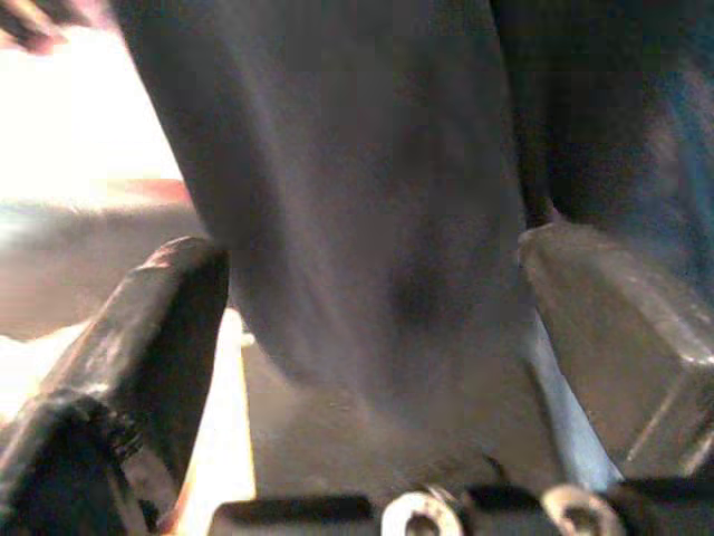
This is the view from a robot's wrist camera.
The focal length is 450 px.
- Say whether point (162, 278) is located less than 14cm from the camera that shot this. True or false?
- true
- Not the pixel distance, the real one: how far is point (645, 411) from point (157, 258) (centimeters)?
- about 8.0cm
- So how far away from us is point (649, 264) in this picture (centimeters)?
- about 7.1cm
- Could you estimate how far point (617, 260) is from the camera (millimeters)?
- about 73mm
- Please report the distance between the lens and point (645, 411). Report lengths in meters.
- about 0.065m
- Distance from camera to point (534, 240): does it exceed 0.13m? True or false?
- false
